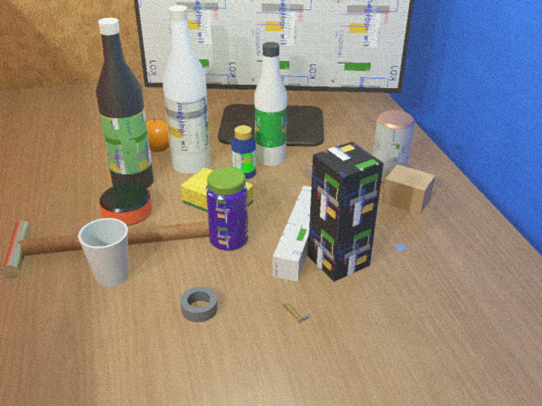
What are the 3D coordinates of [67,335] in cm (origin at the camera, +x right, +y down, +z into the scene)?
(-27.4, 17.8, 80.4)

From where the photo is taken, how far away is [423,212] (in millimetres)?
1034

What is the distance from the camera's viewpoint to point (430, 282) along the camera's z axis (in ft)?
2.921

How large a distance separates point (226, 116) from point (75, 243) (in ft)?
1.623

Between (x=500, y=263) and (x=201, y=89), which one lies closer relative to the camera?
(x=500, y=263)

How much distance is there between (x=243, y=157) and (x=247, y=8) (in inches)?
11.50

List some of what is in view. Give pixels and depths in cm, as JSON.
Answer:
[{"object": "bottle", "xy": [270, 110], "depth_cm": 108.8}, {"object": "box", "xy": [343, 209], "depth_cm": 81.5}, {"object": "hammer", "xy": [72, 244], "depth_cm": 93.0}, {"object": "can", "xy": [126, 203], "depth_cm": 99.3}]

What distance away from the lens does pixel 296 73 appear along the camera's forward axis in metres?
1.209

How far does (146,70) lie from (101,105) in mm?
258

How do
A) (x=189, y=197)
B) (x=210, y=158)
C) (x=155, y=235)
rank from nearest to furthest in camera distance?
(x=155, y=235)
(x=189, y=197)
(x=210, y=158)

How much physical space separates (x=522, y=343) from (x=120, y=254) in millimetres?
564

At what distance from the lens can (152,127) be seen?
1.159 meters

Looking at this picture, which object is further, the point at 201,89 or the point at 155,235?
the point at 201,89

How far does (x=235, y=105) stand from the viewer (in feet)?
4.418

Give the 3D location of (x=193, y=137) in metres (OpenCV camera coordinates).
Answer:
(-0.141, -0.120, 1.090)

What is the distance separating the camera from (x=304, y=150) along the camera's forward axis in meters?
1.206

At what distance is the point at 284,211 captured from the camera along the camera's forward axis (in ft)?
3.400

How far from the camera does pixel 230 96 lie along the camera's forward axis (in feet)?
4.609
